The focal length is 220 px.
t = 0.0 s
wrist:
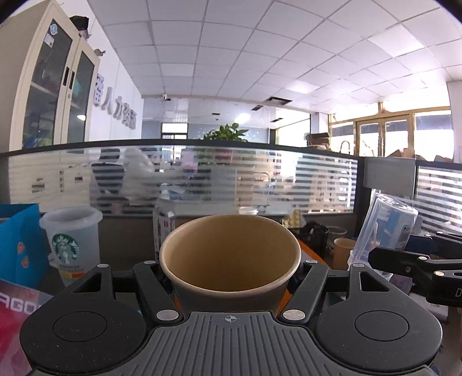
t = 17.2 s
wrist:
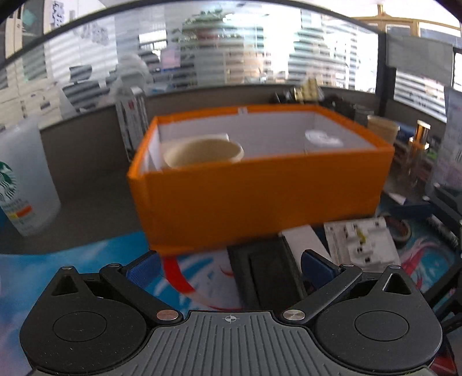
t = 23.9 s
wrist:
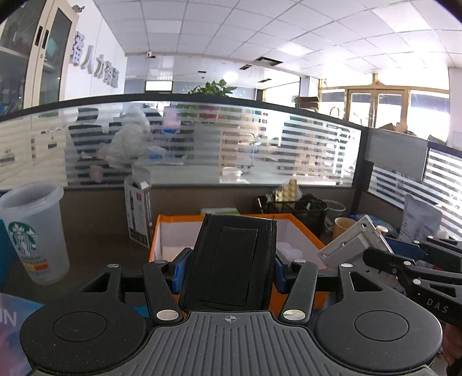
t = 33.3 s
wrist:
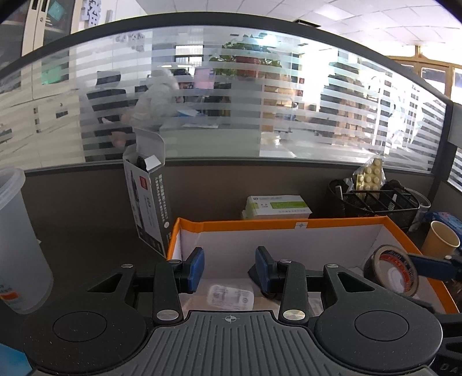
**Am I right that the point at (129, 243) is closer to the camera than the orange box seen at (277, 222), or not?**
No

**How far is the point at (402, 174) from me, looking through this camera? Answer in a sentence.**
That's 0.38 meters.

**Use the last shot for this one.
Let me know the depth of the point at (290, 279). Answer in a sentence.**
It's roughly 0.08 meters from the lens.

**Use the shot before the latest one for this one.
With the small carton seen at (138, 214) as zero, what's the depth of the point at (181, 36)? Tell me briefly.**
2.52 meters farther.

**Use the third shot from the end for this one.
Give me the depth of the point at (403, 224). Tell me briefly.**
Depth: 0.22 meters.

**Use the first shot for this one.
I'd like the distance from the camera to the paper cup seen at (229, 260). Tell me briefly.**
Roughly 0.13 meters.

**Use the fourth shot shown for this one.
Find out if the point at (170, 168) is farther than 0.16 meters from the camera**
Yes

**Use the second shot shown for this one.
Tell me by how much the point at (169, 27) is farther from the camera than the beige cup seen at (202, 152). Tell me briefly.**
Roughly 0.09 meters farther from the camera.

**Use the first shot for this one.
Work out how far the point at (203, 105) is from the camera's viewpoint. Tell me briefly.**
Roughly 5.02 meters from the viewpoint.

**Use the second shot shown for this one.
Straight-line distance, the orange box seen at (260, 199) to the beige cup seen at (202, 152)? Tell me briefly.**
Roughly 0.08 meters in a straight line.

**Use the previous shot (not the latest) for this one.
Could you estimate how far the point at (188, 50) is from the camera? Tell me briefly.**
Estimated at 3.76 meters.

